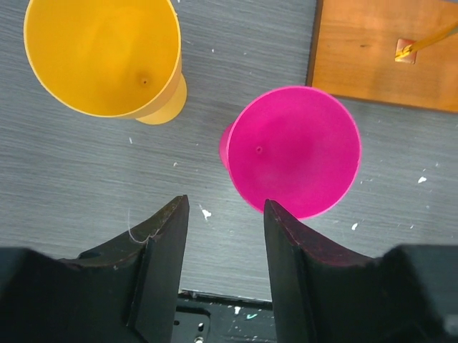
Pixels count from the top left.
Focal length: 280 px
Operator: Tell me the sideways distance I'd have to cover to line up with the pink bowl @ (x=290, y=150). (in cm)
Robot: 5.4 centimeters right
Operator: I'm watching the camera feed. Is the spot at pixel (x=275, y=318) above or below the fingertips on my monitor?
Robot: below
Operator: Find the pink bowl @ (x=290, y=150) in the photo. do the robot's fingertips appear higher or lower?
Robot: lower
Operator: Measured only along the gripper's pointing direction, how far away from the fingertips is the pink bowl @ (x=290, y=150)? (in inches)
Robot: ~3.4 inches
